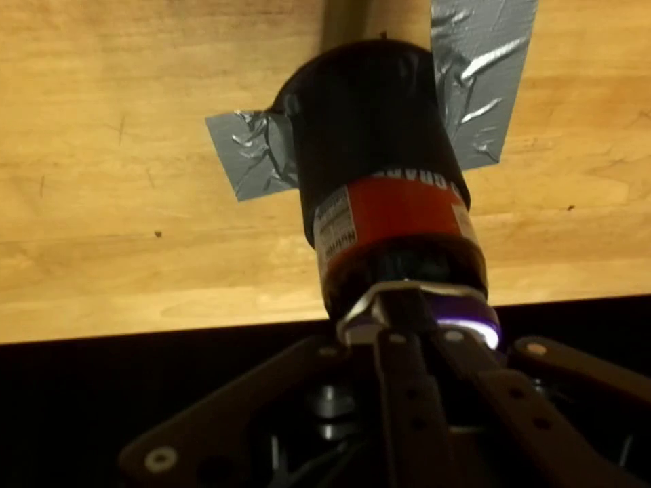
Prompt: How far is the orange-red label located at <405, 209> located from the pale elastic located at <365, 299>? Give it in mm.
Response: 43 mm

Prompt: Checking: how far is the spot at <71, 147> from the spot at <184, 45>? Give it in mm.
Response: 93 mm

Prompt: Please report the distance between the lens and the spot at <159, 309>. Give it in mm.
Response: 426 mm

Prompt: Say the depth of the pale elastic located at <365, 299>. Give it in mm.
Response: 168 mm

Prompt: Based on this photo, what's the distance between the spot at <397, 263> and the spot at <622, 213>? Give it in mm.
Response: 282 mm

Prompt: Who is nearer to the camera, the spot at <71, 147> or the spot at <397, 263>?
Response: The spot at <397, 263>

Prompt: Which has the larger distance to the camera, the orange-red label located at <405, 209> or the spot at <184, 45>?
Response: The spot at <184, 45>

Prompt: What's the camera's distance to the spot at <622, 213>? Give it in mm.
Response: 383 mm

